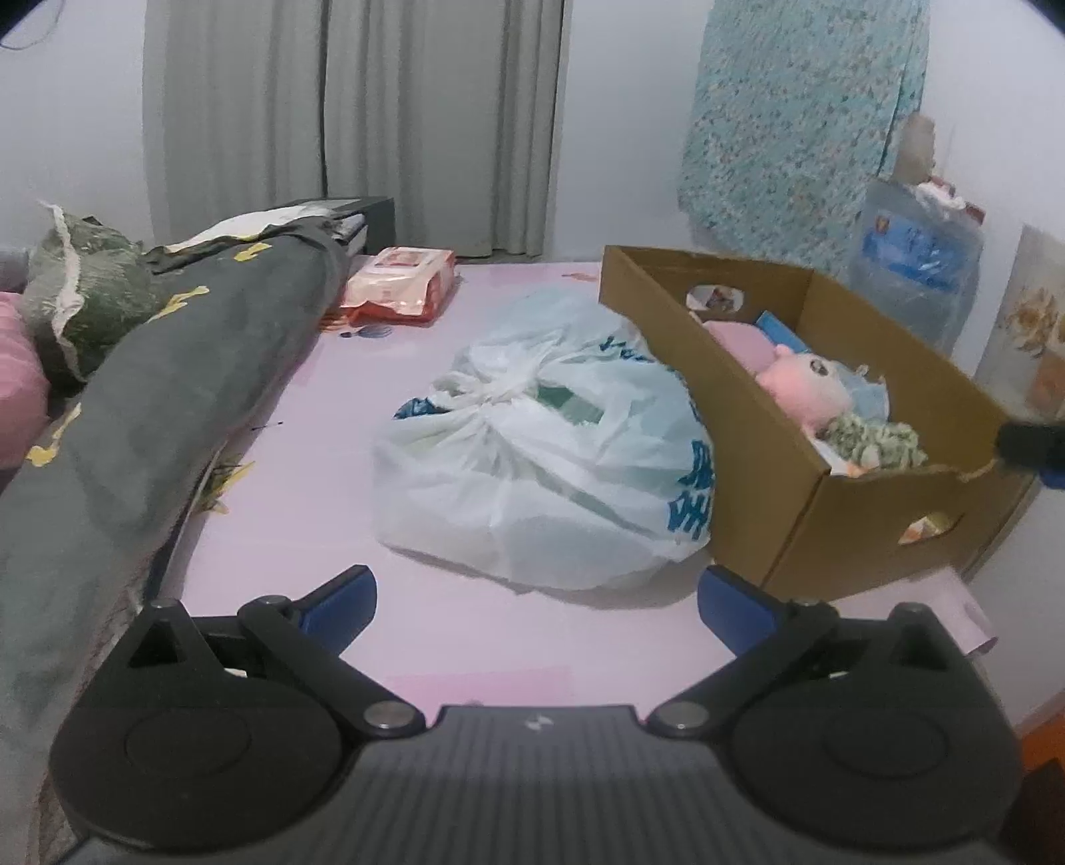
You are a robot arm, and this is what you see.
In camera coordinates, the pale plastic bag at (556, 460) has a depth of 26.1 centimetres.
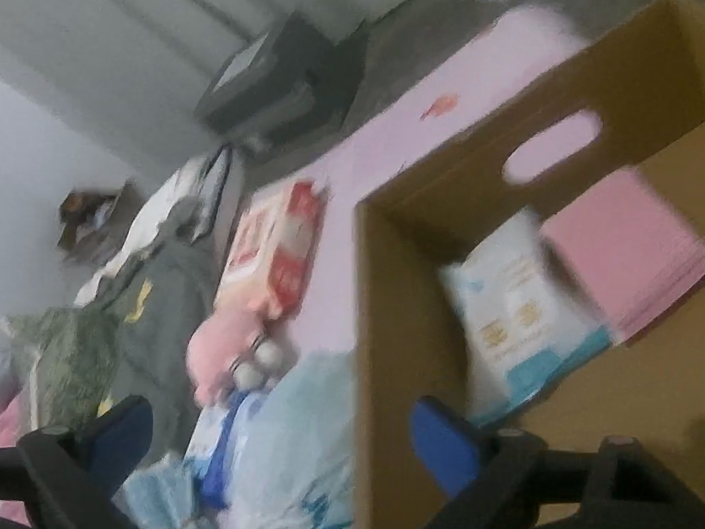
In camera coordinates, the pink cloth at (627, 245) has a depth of 26.9 centimetres.
